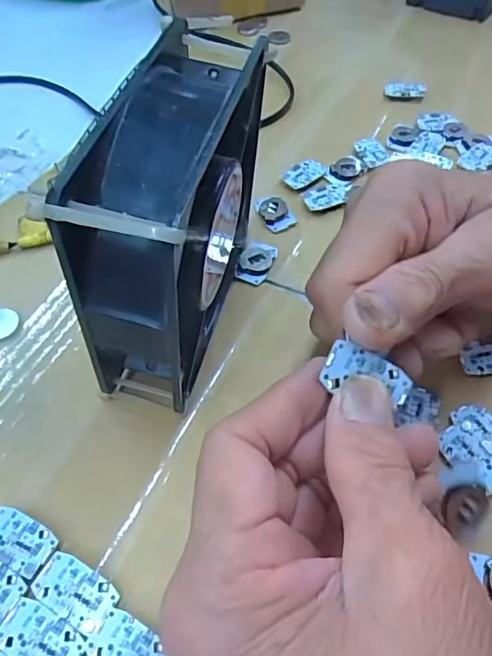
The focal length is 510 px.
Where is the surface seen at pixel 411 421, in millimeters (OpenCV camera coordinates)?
(74, 42, 227)

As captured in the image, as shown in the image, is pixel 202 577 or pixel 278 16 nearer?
pixel 202 577

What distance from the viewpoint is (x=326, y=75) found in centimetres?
44.2

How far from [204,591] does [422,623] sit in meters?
0.046

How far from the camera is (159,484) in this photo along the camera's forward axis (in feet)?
0.714

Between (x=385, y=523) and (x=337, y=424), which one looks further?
(x=337, y=424)

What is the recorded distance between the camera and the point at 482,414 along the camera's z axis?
0.745 feet

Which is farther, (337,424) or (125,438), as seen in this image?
(125,438)

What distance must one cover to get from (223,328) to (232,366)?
0.023m

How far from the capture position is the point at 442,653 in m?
0.102

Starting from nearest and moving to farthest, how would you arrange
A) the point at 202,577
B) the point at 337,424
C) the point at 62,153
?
the point at 202,577 < the point at 337,424 < the point at 62,153

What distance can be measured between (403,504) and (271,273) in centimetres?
18.0

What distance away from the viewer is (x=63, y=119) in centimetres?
37.2

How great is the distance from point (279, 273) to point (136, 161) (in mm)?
137

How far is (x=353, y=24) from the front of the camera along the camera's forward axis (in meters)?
0.500

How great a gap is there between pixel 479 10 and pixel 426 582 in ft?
1.714

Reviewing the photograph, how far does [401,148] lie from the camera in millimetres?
345

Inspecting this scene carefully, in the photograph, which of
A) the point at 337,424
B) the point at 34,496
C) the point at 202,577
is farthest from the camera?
the point at 34,496

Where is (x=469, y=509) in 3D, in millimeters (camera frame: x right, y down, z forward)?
(85, 69, 195)

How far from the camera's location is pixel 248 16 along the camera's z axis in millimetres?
460

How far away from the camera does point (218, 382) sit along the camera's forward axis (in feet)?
0.807

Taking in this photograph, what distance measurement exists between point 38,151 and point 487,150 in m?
0.305

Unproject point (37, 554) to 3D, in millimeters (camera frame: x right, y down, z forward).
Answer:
(-80, 87, 196)
